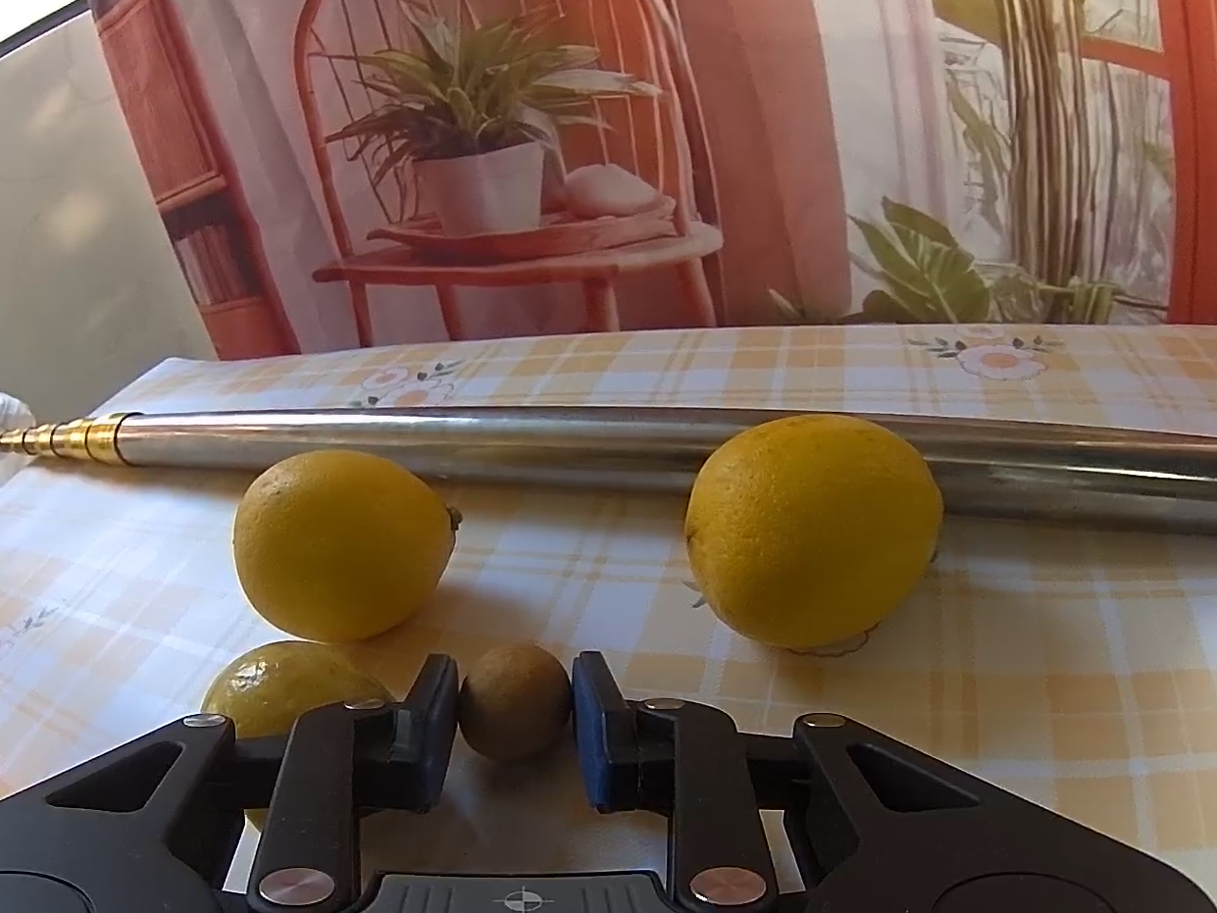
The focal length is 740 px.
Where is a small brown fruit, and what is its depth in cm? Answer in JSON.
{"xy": [515, 703], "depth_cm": 13.4}
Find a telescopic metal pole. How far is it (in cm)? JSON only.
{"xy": [647, 443], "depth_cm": 21.8}
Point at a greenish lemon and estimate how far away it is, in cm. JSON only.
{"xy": [284, 684], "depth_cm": 14.1}
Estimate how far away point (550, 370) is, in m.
0.34
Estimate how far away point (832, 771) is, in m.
0.08
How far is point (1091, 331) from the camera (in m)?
0.25
